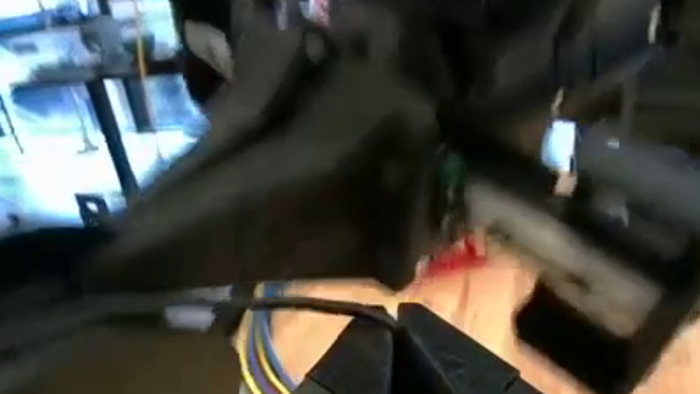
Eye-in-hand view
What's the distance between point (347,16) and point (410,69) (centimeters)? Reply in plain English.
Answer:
distance from point (347,16) to point (410,69) is roughly 2.4 cm
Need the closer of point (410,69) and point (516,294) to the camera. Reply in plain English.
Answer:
Of point (410,69) and point (516,294), the lower depth value goes to point (410,69).
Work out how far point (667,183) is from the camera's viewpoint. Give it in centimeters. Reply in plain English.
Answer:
The distance from the camera to point (667,183) is 10.7 cm.
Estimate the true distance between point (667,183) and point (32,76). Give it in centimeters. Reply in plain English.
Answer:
Measured point to point, point (667,183) and point (32,76) are 270.1 cm apart.
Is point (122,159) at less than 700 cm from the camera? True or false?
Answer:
True.
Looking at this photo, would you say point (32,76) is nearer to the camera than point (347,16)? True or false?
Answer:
False.
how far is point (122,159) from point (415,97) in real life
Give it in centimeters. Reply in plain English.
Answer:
A string stretched from point (415,97) to point (122,159) would measure 310.6 cm.
